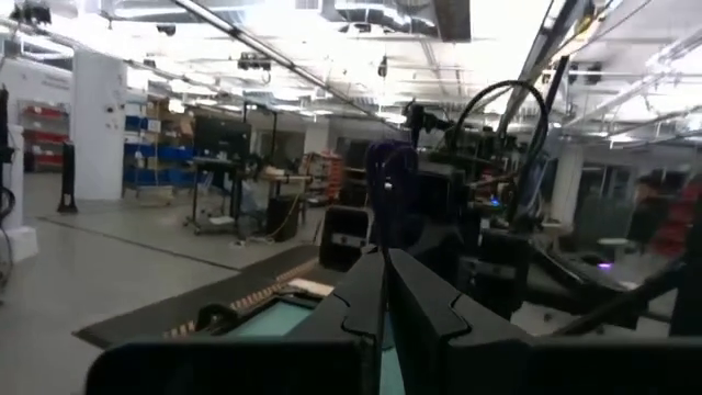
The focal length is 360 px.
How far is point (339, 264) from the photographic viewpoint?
342 millimetres

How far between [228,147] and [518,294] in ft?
16.809

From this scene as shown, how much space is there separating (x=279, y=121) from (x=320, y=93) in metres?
0.808

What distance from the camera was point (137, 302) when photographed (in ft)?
8.675

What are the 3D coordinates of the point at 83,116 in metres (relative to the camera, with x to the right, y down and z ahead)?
(-3.782, -1.173, 4.911)

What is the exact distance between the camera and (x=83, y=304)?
2514 millimetres

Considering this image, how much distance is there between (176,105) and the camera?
18.748 feet

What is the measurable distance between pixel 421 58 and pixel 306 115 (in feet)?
6.519

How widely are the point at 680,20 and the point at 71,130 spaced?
7.291 meters

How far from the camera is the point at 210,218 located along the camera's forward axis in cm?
508.3

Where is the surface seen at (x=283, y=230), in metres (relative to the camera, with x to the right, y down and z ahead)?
(-0.979, 0.417, 4.914)

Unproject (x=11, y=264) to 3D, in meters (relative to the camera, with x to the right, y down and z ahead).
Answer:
(-2.893, 0.542, 2.967)

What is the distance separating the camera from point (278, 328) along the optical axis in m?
0.769

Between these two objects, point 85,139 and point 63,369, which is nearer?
point 63,369

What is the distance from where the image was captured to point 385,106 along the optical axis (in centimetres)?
560.0

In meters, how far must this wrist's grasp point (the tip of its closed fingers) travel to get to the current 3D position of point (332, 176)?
5.710

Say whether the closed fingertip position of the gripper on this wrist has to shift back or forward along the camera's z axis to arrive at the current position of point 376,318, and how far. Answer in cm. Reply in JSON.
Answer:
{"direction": "back", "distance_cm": 4.6}

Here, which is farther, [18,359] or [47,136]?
[47,136]

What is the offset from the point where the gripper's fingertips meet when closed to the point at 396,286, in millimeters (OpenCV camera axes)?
(0, 2, -21)

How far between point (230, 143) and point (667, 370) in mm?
5310

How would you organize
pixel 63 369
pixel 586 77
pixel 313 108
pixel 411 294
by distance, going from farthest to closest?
pixel 313 108, pixel 586 77, pixel 63 369, pixel 411 294

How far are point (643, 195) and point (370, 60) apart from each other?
13.444 ft

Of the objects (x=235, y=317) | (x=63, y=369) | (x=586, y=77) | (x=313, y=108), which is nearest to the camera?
(x=235, y=317)

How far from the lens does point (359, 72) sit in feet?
17.508

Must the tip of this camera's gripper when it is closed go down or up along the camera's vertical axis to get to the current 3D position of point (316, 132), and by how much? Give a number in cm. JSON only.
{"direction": "up", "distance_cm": 113.3}

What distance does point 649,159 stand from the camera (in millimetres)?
4595

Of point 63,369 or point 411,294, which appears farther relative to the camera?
point 63,369
